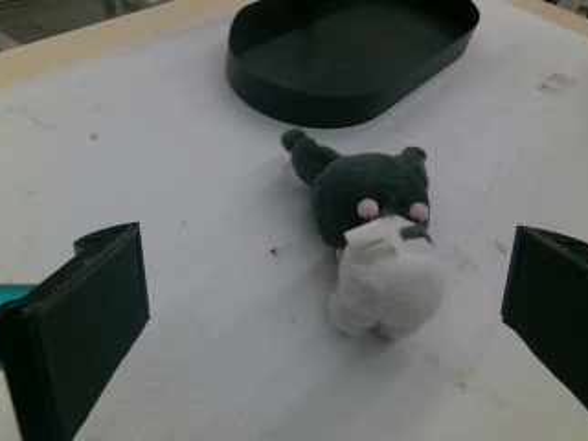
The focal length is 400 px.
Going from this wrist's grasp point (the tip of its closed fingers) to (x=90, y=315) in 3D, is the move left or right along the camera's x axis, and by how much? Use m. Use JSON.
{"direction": "left", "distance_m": 0.043}

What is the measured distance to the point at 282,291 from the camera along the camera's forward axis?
8.53 inches

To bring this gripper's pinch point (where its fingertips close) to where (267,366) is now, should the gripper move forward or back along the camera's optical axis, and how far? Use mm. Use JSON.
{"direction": "forward", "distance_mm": 78}

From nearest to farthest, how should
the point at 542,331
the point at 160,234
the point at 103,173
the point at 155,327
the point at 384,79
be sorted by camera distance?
the point at 542,331 → the point at 155,327 → the point at 160,234 → the point at 103,173 → the point at 384,79

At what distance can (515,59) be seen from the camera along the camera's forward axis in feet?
1.45

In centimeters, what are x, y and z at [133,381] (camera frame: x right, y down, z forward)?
(-7.3, 7.3, 17.8)

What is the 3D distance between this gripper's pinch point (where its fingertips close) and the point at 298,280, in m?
0.11

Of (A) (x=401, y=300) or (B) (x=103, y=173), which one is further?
(B) (x=103, y=173)

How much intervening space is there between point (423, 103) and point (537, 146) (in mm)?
101

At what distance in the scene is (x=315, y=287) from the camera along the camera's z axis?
22.1 cm

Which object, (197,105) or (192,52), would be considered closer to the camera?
(197,105)

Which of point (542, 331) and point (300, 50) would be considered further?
point (300, 50)

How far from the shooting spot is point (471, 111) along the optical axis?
0.36m

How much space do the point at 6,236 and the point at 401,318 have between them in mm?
213

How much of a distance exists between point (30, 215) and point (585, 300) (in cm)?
25.6

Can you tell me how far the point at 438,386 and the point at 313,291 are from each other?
0.08 m

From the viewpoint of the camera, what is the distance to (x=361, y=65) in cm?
38.2

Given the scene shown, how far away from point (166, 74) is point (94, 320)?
11.80 inches

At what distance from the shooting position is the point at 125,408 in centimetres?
17.1

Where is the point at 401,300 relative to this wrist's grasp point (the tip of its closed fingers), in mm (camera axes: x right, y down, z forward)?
(39, 28, 60)

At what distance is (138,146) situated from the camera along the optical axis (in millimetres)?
271

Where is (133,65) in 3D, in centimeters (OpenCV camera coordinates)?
(-13.5, -13.0, 32.8)

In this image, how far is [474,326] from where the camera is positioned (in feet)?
0.72

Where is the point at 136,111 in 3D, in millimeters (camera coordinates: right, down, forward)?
(-118, -82, 293)

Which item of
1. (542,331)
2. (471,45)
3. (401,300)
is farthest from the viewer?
(471,45)

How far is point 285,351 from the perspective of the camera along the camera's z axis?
196 mm

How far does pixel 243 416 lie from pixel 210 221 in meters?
0.11
